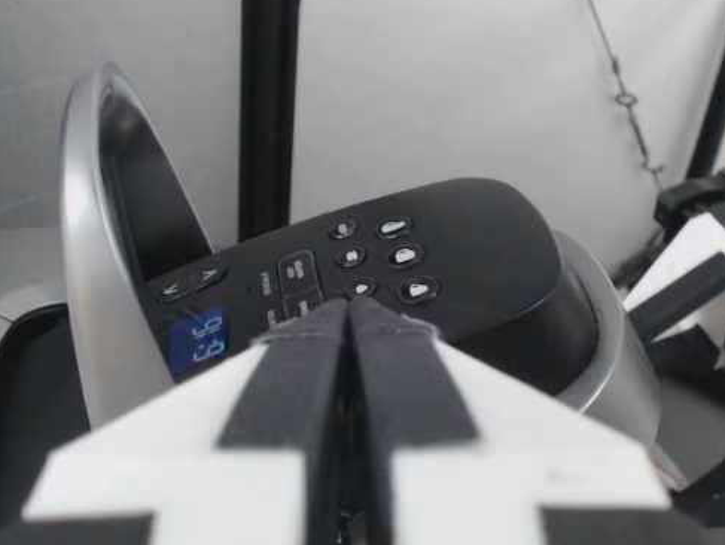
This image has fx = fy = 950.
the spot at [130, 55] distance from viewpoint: 0.398 meters
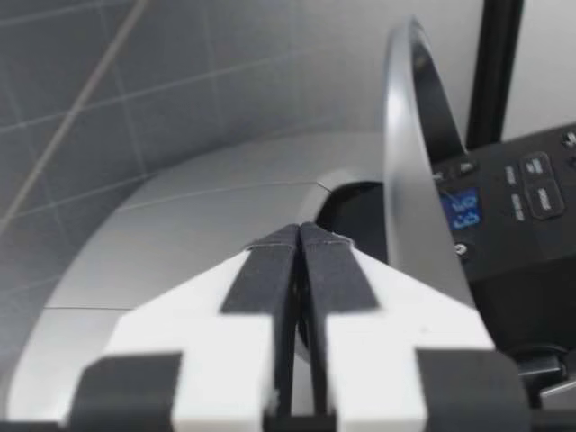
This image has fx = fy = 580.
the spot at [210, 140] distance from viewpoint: 0.358 meters
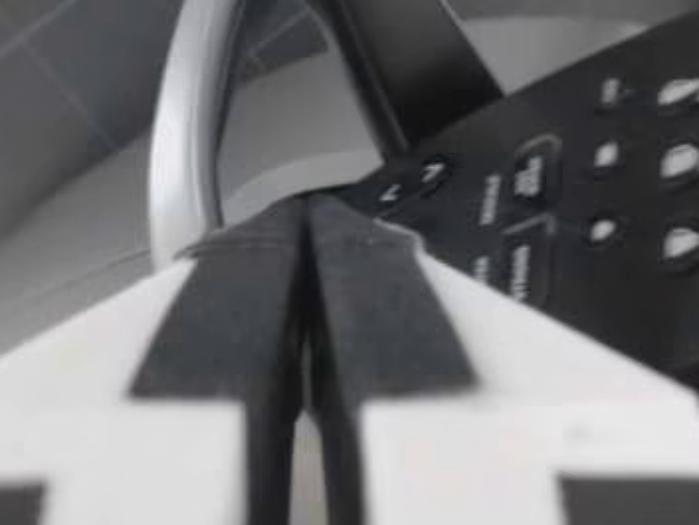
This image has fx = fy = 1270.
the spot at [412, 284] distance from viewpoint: 0.092 meters
